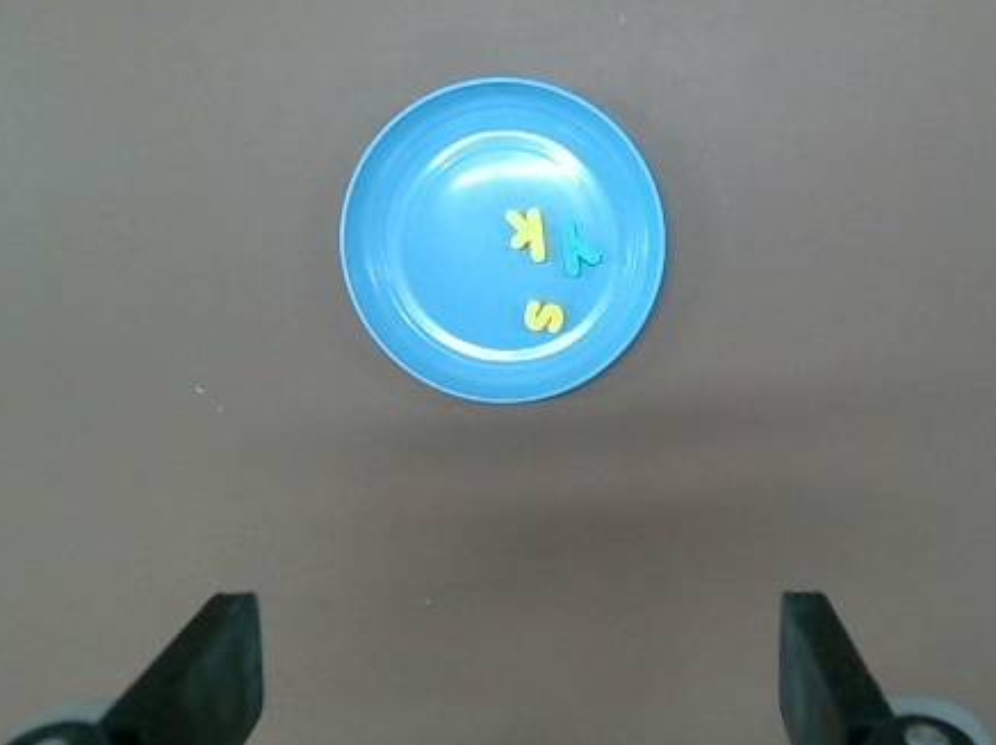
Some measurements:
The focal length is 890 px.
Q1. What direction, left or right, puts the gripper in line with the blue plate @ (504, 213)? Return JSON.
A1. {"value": "left"}

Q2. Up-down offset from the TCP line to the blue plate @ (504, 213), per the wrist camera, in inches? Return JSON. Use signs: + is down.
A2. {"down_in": -2.7}

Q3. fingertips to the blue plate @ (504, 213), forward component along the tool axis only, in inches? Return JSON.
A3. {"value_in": 15.5}

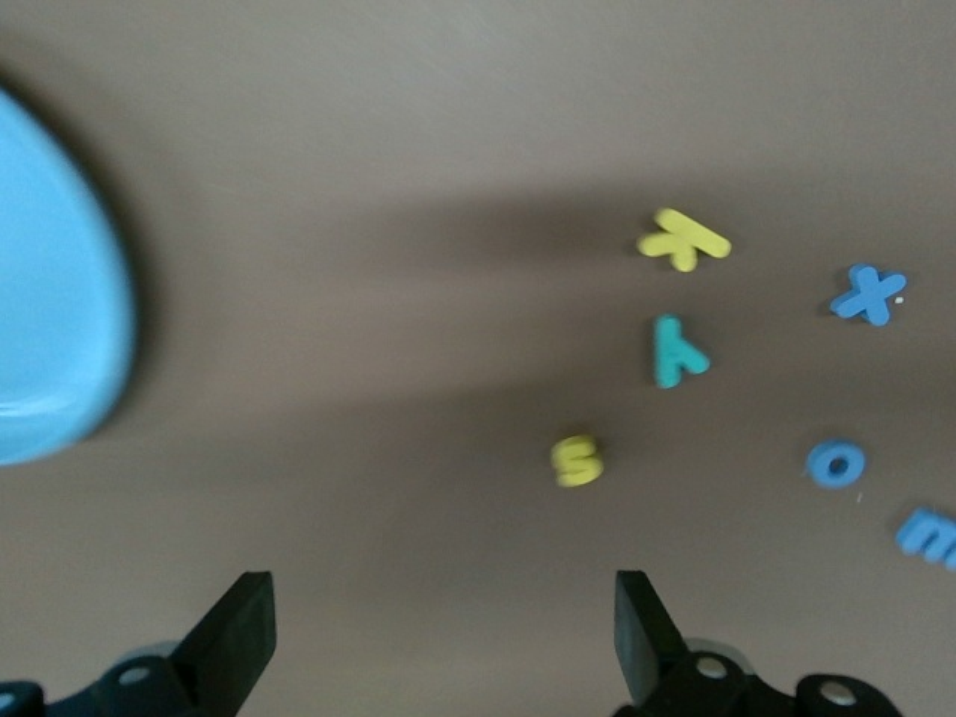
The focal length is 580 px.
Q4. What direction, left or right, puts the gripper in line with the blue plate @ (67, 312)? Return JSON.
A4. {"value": "left"}

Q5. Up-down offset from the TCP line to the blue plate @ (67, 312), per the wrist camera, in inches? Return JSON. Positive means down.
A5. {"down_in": -3.0}

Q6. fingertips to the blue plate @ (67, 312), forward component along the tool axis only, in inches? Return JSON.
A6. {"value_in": 4.4}

